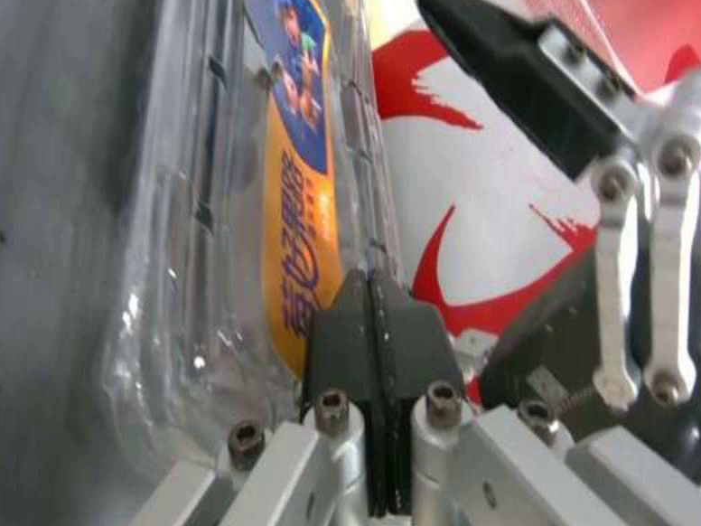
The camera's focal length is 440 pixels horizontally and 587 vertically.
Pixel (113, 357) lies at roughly 4 in from the camera.
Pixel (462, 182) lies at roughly 12 in from the camera.
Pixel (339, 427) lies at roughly 3 in from the camera.
